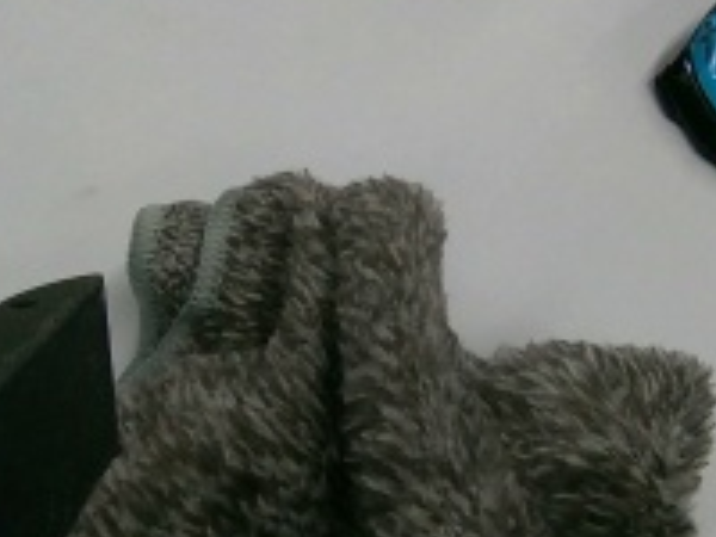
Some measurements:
<question>Of the two, the spot at x=5, y=51 and the spot at x=434, y=205, which is closest to the camera?
[A] the spot at x=5, y=51 [B] the spot at x=434, y=205</question>
<answer>[B] the spot at x=434, y=205</answer>
<question>Could you check if the spot at x=130, y=59 is closer to the camera than 48 centimeters?
[A] No [B] Yes</question>
<answer>[B] Yes</answer>
<question>Depth comparison between the spot at x=148, y=363 and the spot at x=631, y=98: which is farther?
[A] the spot at x=631, y=98 [B] the spot at x=148, y=363</question>
<answer>[A] the spot at x=631, y=98</answer>
<question>Next, the distance between the spot at x=714, y=187 and the spot at x=5, y=51.
[A] 128.8 centimeters [B] 71.5 centimeters [C] 22.0 centimeters [D] 39.7 centimeters</question>
<answer>[C] 22.0 centimeters</answer>
<question>How much is the distance from the spot at x=130, y=59 to the spot at x=148, y=363?
[A] 50.5 centimeters [B] 30.3 centimeters [C] 18.2 centimeters [D] 10.9 centimeters</question>
<answer>[D] 10.9 centimeters</answer>
<question>Distance of the spot at x=714, y=187 from camera < 20 centimeters?
[A] No [B] Yes</question>
<answer>[A] No</answer>
<question>i need the depth for the spot at x=535, y=59
[A] 25.7 centimeters [B] 5.5 centimeters [C] 11.9 centimeters</question>
<answer>[A] 25.7 centimeters</answer>
